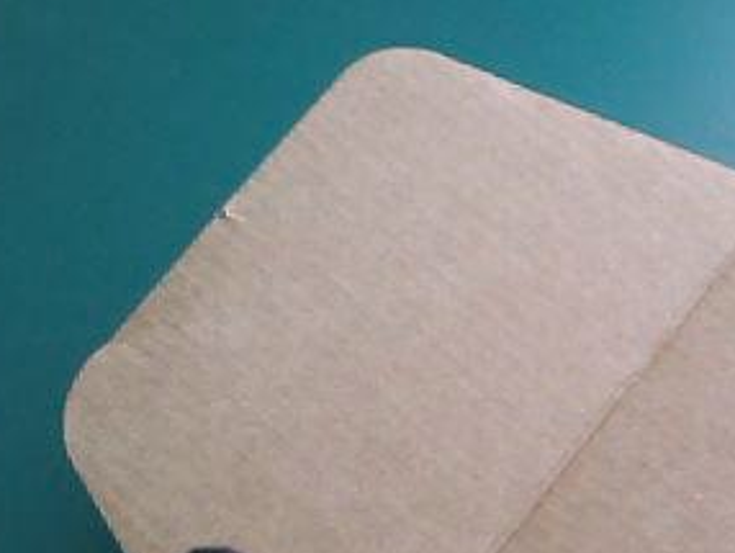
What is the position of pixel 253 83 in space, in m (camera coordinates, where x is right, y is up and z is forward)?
(-0.040, 0.069, 0.463)

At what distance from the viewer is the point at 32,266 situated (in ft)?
1.33

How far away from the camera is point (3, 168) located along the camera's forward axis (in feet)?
1.42

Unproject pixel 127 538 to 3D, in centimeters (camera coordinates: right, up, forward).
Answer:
(-5.7, -6.3, 31.1)

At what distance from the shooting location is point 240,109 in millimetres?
453

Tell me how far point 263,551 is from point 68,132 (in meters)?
0.20

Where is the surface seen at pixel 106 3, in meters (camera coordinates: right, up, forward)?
(-0.096, 0.102, 0.491)

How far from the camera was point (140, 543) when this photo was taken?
0.31m

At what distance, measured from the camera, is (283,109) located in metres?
0.45

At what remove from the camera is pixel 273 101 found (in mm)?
455

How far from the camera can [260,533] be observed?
301mm

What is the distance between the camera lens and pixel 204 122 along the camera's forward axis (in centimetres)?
44.8

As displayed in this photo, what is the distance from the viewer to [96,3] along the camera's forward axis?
0.49 meters
